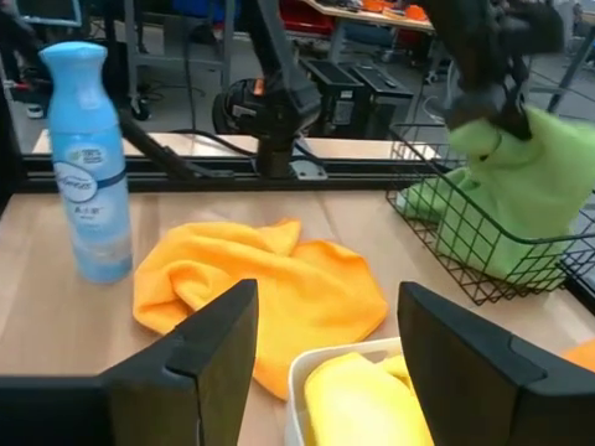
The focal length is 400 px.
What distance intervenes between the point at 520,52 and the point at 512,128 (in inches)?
2.99

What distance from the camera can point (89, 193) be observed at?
1.162 ft

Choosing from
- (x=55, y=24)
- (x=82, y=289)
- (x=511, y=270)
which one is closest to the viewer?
(x=82, y=289)

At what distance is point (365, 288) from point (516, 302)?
0.205m

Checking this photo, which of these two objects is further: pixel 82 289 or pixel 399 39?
pixel 399 39

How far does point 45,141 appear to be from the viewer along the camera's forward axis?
62.2 cm

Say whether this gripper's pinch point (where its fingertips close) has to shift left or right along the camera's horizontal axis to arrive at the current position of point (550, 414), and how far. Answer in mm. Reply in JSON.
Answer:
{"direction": "right", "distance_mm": 24}

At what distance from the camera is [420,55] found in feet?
12.547

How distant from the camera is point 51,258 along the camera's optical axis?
1.450 ft

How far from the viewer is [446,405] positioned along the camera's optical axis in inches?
3.13

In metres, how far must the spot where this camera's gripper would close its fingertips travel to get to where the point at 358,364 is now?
0.213

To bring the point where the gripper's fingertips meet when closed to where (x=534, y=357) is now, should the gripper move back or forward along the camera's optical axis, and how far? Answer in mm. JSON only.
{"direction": "back", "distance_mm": 43}

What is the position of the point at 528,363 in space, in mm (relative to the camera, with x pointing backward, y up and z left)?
(-64, -22, -37)

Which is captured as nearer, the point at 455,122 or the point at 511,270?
the point at 455,122

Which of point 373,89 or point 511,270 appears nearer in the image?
point 511,270

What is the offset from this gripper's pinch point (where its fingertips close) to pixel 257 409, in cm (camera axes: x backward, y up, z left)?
(-23.8, -14.2, 4.4)

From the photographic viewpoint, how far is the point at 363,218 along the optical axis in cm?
60.5

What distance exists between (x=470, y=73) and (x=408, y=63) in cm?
396.8

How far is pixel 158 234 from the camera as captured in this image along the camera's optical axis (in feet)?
1.644

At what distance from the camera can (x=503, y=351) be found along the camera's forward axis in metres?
0.068

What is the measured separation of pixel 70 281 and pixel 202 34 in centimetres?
281.8

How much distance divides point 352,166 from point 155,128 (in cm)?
197.8

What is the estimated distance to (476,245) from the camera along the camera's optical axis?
1.713 feet

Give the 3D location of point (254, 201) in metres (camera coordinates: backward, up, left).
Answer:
(-0.593, 0.032, 0.063)

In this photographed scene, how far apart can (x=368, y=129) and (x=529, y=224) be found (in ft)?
6.055

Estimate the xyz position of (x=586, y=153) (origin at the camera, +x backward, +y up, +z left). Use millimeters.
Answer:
(-416, 72, -299)

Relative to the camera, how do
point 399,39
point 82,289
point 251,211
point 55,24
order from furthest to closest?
point 399,39, point 55,24, point 251,211, point 82,289
